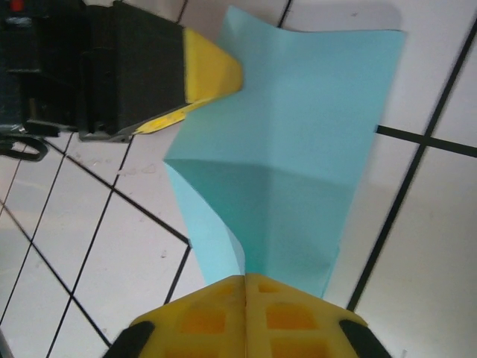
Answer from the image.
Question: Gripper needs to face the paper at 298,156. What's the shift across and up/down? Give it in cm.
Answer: 3.0 to the right, then 1.4 up

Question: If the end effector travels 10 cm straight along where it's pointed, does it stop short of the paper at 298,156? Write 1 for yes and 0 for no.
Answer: 0

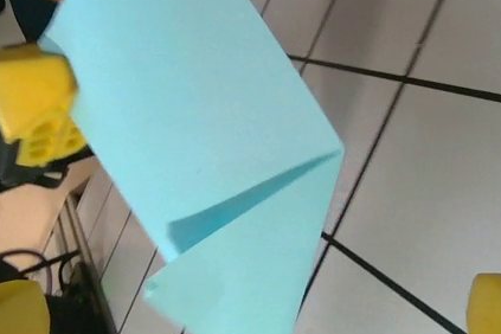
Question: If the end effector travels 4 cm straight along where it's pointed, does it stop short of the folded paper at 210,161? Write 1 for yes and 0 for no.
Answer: 1

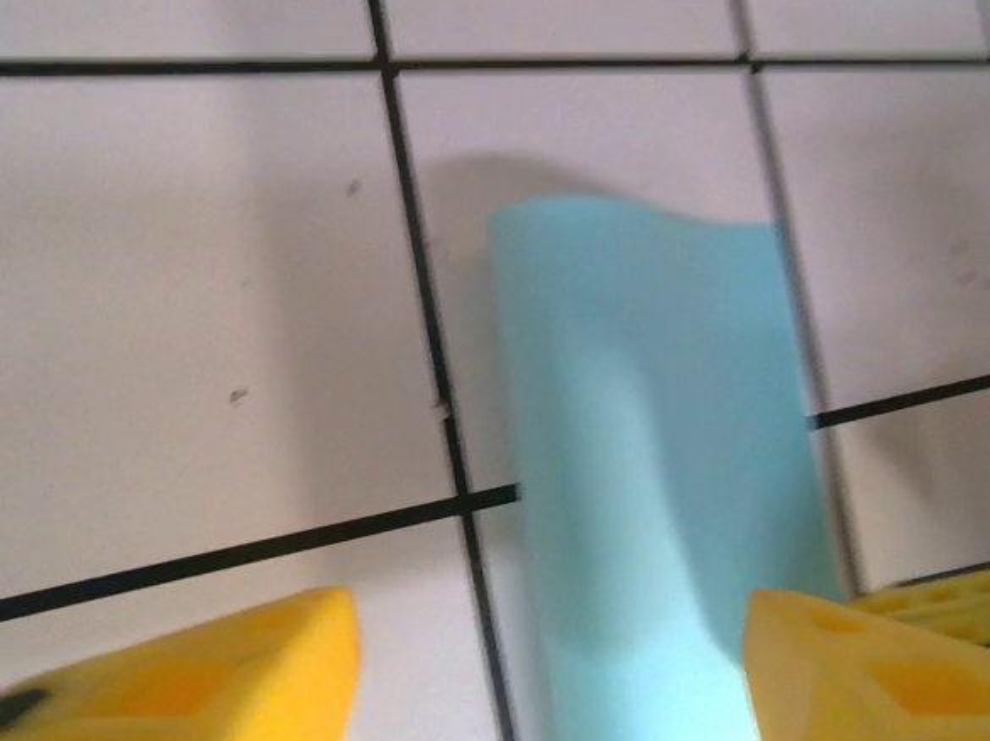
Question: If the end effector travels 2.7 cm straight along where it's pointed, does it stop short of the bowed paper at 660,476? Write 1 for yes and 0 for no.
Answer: 1

